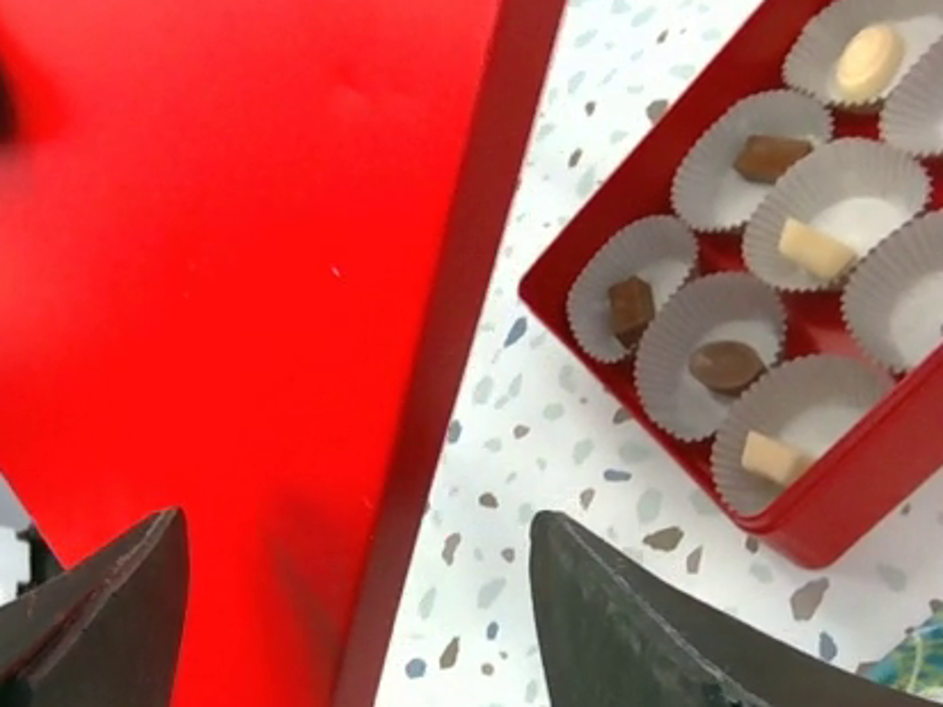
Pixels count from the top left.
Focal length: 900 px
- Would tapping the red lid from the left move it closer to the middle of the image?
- yes
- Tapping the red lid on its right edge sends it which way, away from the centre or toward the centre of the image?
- away from the centre
